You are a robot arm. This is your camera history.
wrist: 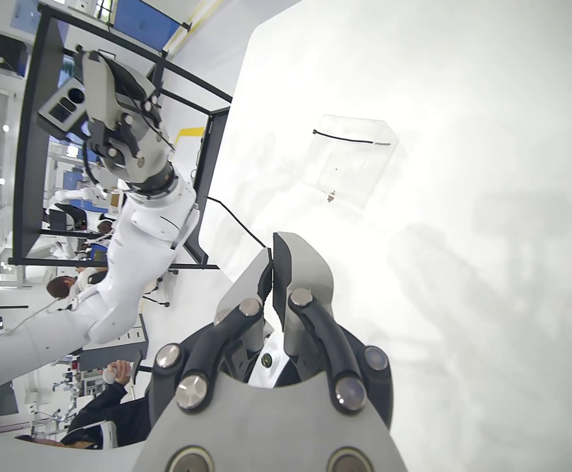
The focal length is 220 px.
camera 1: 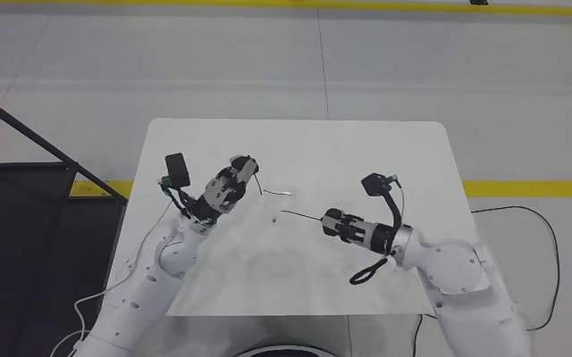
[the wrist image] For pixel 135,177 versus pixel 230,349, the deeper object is pixel 135,177.
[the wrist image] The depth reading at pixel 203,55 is 237 cm.
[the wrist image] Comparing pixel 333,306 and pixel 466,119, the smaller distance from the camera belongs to pixel 466,119.
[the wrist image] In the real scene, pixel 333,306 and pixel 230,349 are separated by 25 cm, point to point.
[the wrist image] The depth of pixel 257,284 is 9 cm.
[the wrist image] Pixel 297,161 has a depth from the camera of 37 cm.
